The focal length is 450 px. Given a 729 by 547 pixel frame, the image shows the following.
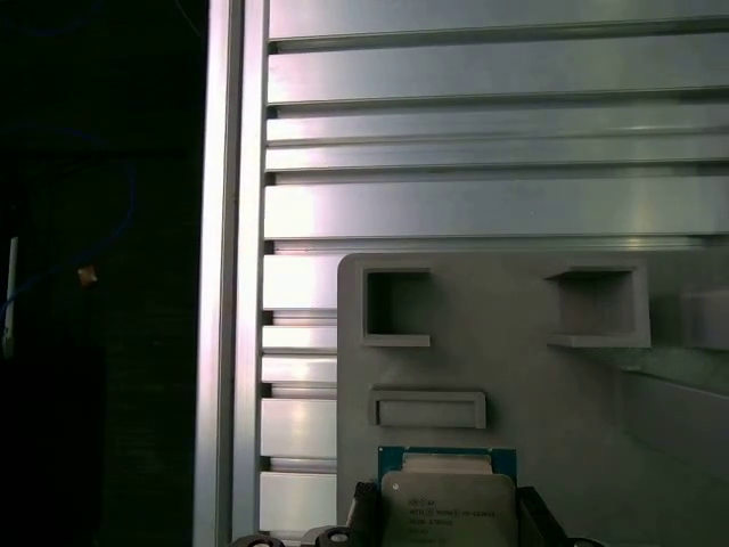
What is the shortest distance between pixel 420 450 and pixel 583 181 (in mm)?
180

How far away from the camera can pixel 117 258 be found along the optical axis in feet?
3.90

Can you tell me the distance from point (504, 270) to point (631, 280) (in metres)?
0.06

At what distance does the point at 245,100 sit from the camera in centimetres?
26.9

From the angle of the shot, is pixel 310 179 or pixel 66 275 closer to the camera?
pixel 310 179

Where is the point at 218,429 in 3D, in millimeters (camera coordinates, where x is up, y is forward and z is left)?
(-81, 245, 80)

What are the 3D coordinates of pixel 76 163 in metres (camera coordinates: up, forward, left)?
(0.316, 1.209, 0.779)

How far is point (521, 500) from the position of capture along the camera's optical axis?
13.5 cm

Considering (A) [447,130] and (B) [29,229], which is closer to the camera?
(A) [447,130]

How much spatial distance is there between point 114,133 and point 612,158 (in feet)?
4.27

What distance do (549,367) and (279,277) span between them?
156mm

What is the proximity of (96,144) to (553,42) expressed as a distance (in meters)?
1.29

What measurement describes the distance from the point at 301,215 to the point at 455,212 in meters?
0.09

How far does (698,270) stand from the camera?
0.24 m

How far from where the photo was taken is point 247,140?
265 mm

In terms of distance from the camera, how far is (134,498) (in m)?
1.16

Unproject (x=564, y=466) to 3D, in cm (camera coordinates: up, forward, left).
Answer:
(-10.0, 24.0, -10.7)

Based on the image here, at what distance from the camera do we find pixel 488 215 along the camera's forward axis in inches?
9.90

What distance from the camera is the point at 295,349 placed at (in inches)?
10.10

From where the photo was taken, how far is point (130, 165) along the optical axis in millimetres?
1202

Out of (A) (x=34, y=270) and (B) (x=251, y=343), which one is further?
(A) (x=34, y=270)
